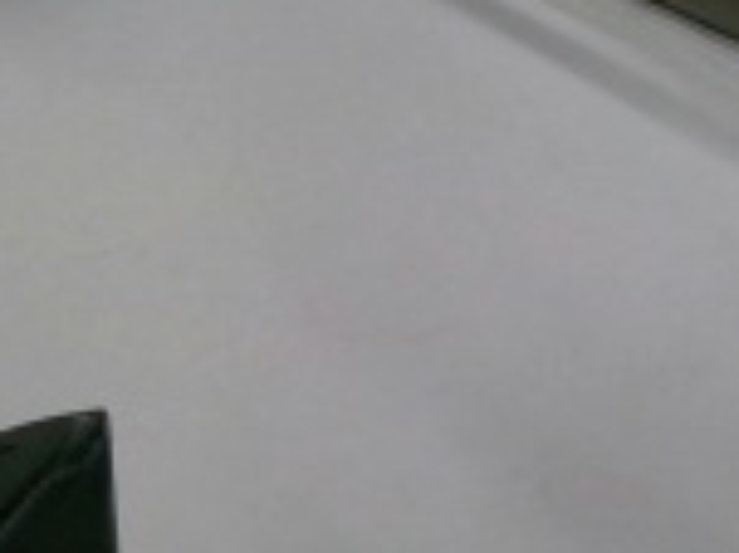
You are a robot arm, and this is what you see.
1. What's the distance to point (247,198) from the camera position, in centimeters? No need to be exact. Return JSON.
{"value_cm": 23}
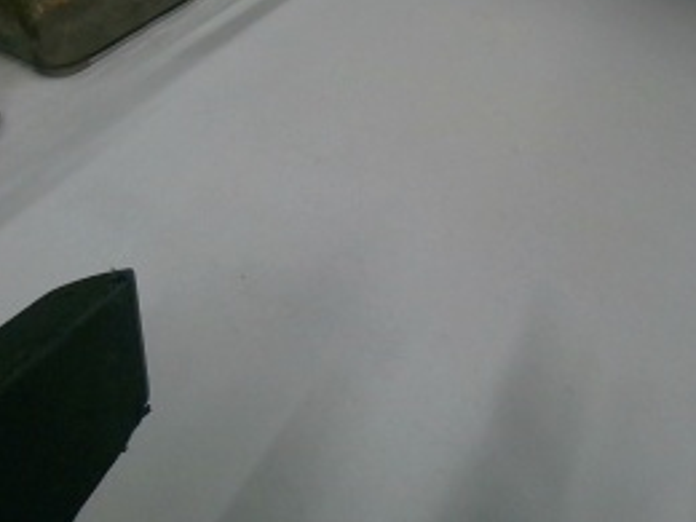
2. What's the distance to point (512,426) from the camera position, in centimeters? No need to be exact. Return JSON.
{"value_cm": 13}
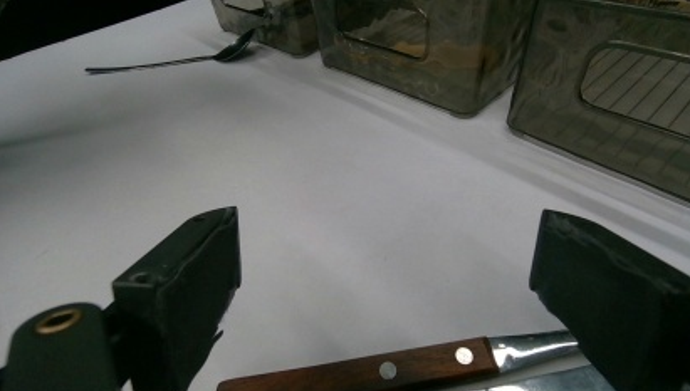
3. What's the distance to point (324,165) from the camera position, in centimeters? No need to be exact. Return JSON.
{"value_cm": 22}
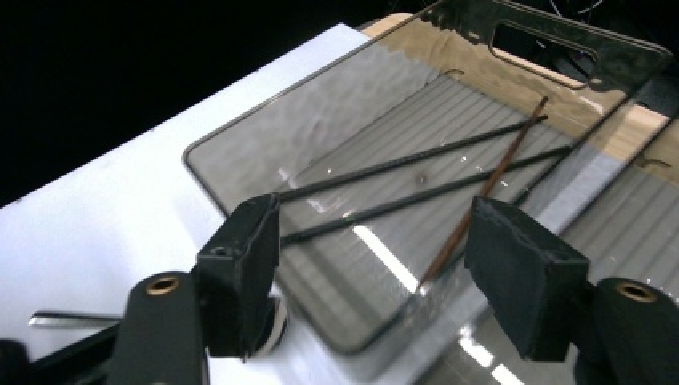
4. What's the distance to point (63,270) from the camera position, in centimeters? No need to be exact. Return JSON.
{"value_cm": 26}
